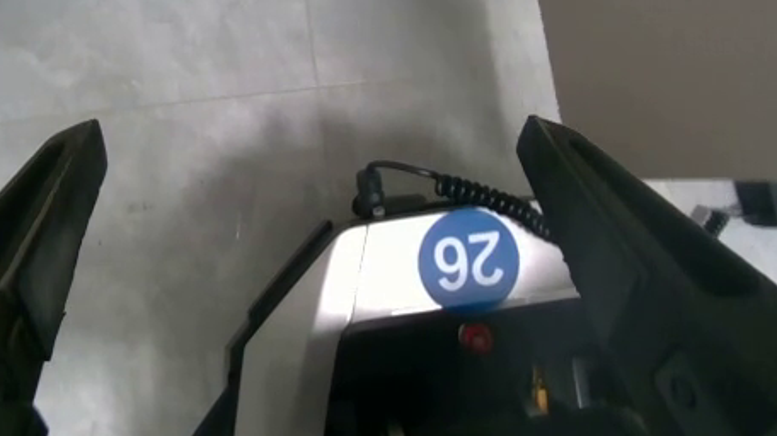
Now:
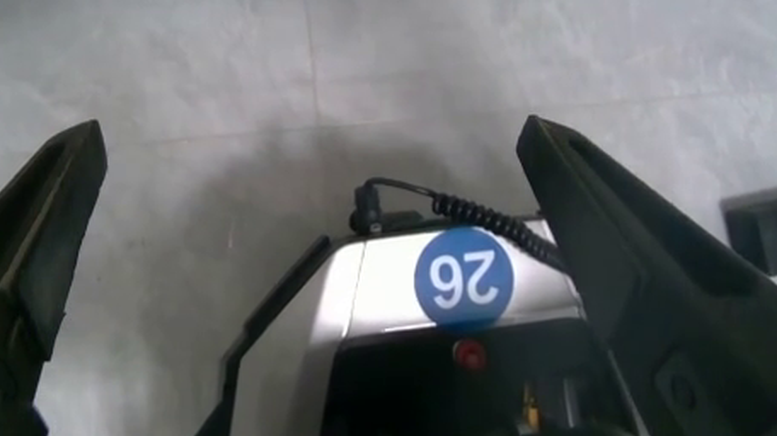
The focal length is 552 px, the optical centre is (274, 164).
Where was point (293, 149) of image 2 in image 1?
[293, 111]
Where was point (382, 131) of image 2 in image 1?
[381, 91]
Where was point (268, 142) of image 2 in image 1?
[267, 103]
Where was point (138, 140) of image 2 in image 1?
[136, 104]
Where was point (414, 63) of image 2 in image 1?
[413, 21]
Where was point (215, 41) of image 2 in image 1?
[211, 3]
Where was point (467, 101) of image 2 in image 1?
[467, 59]
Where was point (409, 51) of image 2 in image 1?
[408, 9]
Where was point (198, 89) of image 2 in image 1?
[195, 51]
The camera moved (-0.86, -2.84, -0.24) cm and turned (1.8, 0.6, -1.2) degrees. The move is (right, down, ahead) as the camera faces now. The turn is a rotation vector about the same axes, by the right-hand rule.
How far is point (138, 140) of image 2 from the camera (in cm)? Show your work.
In image 1: (136, 104)
Lens distortion: small
Without the rotation = (136, 104) rotated by (-1.8, -0.6, 1.2) degrees = (131, 118)
Disparity in y = 118 − 140 = -22 px
Pixels from centre = 118 − 164 = -46 px
Depth = (focal length × move down − pixels from centre × move ahead) / disparity = (552 × (-2.84) − (-46) × (-0.24)) / (-22) = (-1567.68 − 11.04) / (-22) = -1578.72 / (-22) = 71.8 cm
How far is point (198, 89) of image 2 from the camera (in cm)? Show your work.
In image 1: (195, 51)
Lens distortion: small
Without the rotation = (195, 51) rotated by (-1.8, -0.6, 1.2) degrees = (192, 67)
Disparity in y = 67 − 89 = -22 px
Pixels from centre = 67 − 164 = -97 px
Depth = (focal length × move down − pixels from centre × move ahead) / disparity = (552 × (-2.84) − (-97) × (-0.24)) / (-22) = (-1567.68 − 23.28) / (-22) = -1590.96 / (-22) = 72.3 cm
